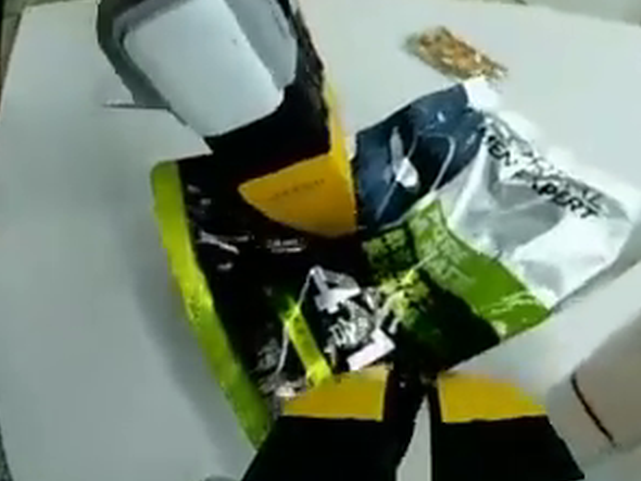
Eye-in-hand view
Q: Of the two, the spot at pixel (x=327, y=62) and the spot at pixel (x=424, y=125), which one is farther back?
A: spot at pixel (x=327, y=62)
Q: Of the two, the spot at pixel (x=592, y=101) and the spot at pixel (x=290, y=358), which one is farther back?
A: spot at pixel (x=592, y=101)
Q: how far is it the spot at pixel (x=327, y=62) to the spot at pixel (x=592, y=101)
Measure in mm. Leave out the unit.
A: 224
